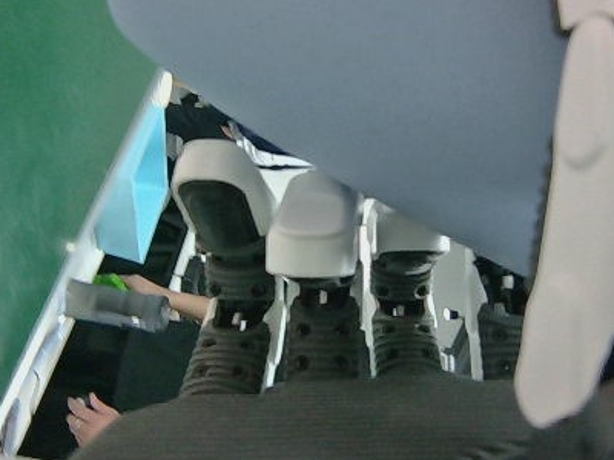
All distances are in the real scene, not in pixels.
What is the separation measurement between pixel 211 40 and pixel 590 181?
67 mm

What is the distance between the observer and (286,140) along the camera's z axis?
0.125 meters

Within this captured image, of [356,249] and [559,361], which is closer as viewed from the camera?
[559,361]

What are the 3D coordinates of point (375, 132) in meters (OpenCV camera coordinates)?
(0.011, -0.015, 0.111)

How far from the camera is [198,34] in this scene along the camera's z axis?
0.380ft

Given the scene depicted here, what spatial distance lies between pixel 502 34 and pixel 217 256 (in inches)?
4.08

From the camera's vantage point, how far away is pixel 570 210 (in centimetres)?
7.4

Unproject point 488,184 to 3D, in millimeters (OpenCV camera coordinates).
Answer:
(28, -7, 109)

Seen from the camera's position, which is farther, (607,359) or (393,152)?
(393,152)

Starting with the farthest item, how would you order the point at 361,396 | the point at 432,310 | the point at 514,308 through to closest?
1. the point at 432,310
2. the point at 514,308
3. the point at 361,396

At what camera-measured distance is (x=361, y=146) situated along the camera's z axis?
4.52 inches

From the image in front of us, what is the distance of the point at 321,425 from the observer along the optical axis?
90 mm

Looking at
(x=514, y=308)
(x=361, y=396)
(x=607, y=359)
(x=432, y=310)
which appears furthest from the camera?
(x=432, y=310)

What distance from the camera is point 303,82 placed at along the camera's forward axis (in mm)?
111

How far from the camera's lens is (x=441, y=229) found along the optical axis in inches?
4.99

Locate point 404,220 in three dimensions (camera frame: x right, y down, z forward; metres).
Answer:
(0.025, -0.003, 0.182)

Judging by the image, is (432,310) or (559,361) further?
(432,310)

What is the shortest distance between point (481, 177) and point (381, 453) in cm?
4.6

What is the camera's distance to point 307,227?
154 millimetres

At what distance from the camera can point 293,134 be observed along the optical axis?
0.399ft

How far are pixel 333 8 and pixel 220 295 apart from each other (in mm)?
97

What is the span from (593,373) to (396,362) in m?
0.117

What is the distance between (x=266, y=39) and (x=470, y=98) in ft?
0.108
